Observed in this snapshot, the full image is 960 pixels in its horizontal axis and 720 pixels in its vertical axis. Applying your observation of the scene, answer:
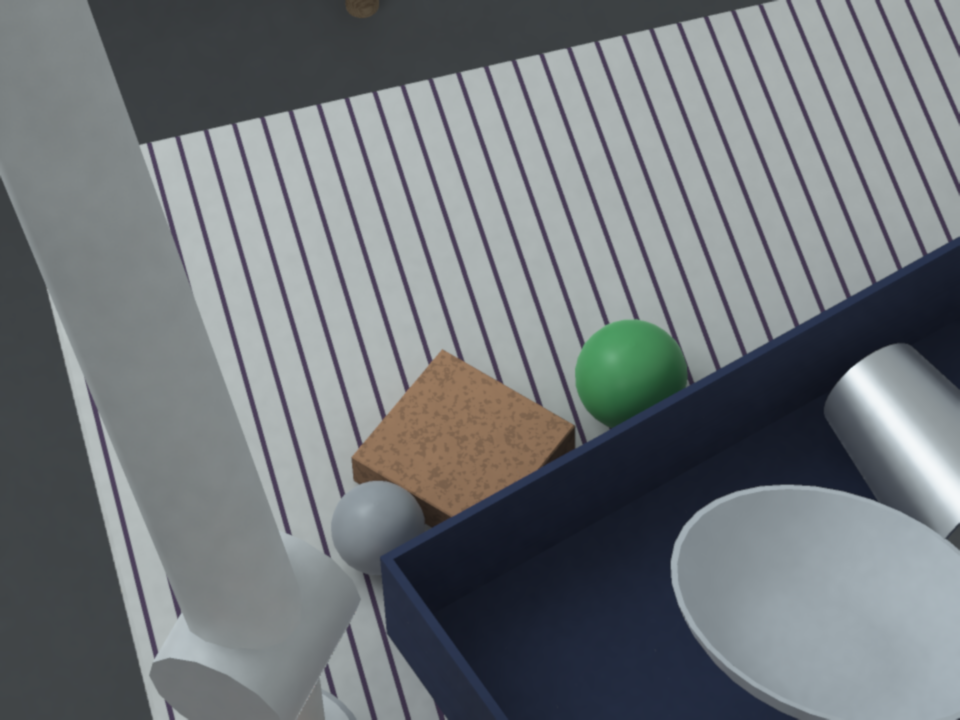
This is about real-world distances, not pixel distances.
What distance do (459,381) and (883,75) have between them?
31.3 centimetres

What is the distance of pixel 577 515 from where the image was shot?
5.575ft

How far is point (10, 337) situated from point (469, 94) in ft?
3.00

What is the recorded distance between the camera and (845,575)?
163.9 centimetres

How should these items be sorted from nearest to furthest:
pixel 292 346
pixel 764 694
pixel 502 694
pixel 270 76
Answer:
pixel 764 694
pixel 502 694
pixel 292 346
pixel 270 76

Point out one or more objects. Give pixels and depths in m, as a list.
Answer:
- box [459,439]: 1.720 m
- ball [628,370]: 1.705 m

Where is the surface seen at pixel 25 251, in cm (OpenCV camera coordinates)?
(-36.3, -8.7, 274.6)

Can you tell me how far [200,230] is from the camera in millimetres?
1823

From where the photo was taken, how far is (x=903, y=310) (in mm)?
1736

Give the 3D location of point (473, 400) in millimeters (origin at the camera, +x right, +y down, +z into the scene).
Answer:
(-3, 20, 1732)

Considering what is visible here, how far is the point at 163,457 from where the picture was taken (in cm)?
136.1

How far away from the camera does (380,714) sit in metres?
1.66

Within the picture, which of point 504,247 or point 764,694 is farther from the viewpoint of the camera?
point 504,247

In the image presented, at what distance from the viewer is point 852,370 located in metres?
1.69

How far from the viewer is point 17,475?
263.0 centimetres

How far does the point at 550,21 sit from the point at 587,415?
1.15m

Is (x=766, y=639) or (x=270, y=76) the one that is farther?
(x=270, y=76)

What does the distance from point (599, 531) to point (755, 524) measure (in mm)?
108
